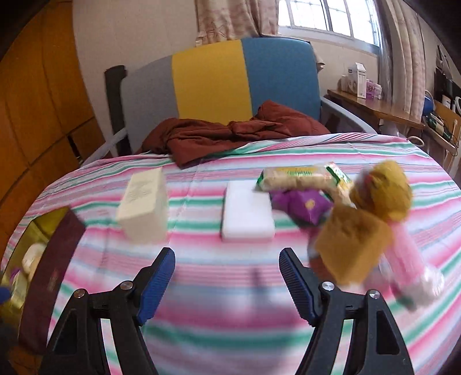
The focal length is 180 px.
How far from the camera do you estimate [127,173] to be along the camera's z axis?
0.371 m

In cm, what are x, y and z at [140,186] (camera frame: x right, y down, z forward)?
(-11.3, -2.0, 21.4)

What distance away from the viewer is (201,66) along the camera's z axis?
2.273 feet

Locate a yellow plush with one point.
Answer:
(383,190)

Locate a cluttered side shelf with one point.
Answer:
(374, 106)

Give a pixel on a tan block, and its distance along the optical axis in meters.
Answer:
[349, 246], 0.113 meters

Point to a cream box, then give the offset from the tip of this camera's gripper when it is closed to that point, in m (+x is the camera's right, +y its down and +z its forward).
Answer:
[144, 204], offset (-0.094, -0.033, 0.056)

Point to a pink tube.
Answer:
(406, 264)

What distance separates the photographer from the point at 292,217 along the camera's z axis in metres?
0.212

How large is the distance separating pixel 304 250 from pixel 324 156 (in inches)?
8.61

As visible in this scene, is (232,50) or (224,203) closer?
(224,203)

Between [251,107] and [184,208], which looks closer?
[184,208]

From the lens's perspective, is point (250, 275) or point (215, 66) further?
point (215, 66)

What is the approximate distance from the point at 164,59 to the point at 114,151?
66.9 cm

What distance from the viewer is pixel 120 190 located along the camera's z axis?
0.321 metres

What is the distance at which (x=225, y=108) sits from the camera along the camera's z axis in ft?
2.622

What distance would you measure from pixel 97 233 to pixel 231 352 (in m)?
0.264

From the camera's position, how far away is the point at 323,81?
2.846 ft

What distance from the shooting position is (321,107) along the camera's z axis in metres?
0.733

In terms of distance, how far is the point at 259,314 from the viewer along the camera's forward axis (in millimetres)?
131

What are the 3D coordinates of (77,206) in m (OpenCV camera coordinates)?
(-0.358, 0.011, 0.318)

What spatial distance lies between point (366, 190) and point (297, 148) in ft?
0.810

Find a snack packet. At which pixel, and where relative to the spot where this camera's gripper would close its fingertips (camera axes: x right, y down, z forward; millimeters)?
(299, 174), offset (92, -71, 80)
